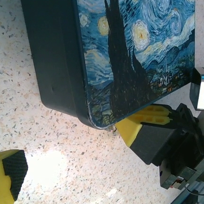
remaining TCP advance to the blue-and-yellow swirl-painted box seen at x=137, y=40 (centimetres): 7.9
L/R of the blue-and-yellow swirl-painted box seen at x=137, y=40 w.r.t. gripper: right
